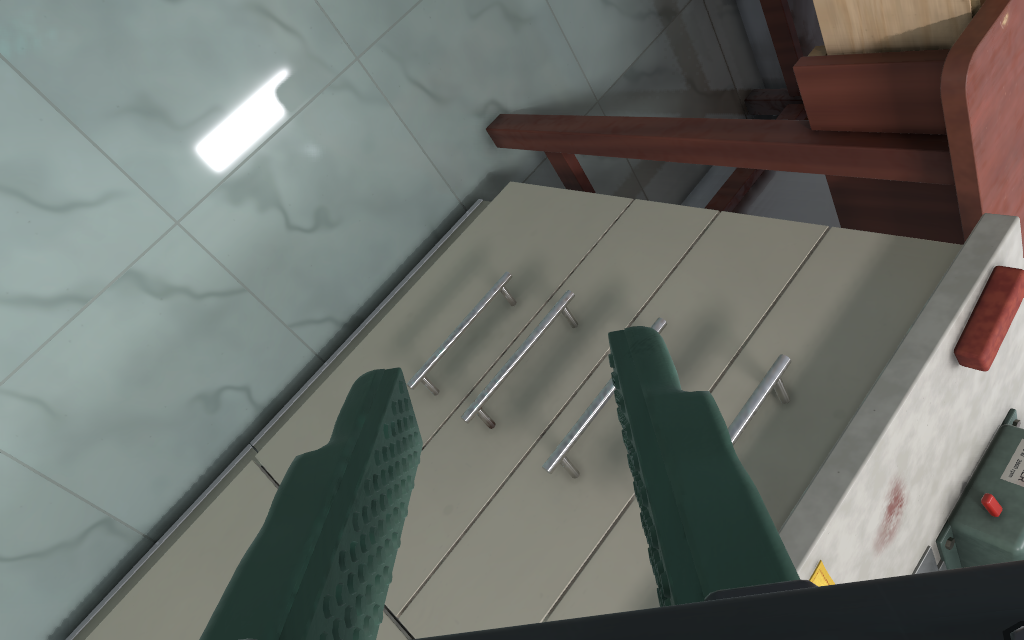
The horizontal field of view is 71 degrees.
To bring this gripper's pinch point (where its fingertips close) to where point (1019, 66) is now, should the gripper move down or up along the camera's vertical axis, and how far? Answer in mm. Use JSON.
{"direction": "up", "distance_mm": 254}

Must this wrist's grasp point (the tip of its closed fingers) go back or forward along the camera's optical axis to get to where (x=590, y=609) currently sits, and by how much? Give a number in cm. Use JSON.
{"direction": "forward", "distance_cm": 46.5}

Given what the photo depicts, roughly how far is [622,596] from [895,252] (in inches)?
16.81

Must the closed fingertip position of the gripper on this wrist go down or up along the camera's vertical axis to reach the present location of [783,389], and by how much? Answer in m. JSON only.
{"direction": "down", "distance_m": 0.048}

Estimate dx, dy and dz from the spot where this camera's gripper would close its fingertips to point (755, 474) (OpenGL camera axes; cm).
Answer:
(21.3, -12.0, -47.1)

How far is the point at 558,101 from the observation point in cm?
142.3

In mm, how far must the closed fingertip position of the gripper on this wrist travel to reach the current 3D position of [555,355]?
708

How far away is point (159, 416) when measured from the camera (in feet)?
3.593

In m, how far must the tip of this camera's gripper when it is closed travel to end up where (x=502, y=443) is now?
0.664

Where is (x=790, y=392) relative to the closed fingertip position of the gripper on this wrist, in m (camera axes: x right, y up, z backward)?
(0.258, -0.052, -0.508)

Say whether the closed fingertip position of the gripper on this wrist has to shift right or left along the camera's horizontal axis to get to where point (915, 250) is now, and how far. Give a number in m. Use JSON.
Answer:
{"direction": "right", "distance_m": 0.393}

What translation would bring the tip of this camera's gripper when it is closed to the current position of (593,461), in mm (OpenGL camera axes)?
(83, -128, -570)

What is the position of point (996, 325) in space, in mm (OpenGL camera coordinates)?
(402, -5, -591)

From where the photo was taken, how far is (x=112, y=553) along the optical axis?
1.100 m

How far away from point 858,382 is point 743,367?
108 millimetres

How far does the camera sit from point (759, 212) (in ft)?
5.132

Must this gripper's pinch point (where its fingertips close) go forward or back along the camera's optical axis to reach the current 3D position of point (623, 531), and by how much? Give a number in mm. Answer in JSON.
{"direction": "forward", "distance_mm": 499}

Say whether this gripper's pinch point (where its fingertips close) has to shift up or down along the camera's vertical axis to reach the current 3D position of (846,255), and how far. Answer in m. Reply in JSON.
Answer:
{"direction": "up", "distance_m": 0.081}

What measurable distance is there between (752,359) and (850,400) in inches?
4.16

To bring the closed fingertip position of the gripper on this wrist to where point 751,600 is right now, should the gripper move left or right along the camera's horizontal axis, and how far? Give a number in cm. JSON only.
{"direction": "right", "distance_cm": 2.1}
